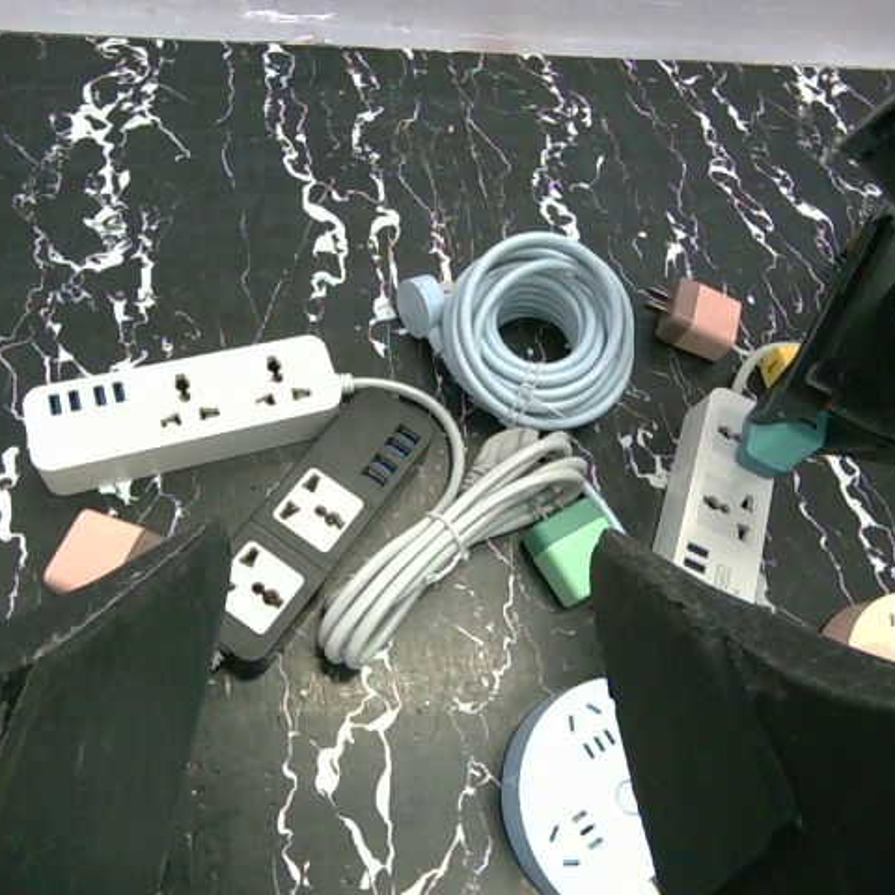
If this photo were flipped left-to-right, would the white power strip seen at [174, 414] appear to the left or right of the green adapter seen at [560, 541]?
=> right
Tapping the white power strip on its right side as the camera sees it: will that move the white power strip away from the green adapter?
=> yes
